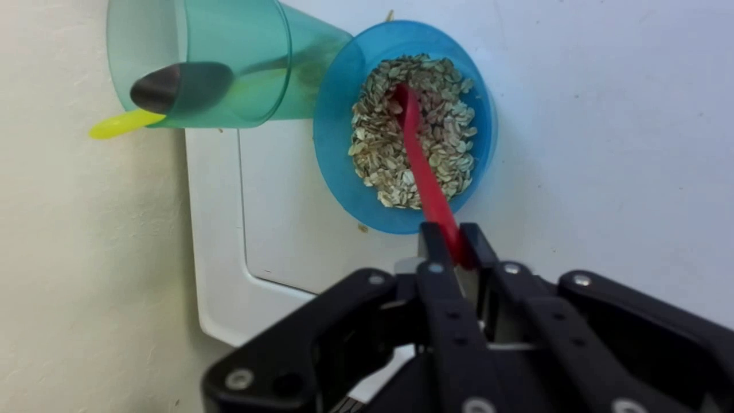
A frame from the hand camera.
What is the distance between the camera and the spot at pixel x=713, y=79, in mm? 197 millimetres
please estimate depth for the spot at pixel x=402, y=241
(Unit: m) 0.306 metres
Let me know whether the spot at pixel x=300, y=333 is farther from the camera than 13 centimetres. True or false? False
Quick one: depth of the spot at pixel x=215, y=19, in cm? 19.0 centimetres
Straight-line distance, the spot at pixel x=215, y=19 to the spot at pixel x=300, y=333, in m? 0.157 metres
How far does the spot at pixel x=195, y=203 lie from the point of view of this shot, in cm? 45.6 centimetres
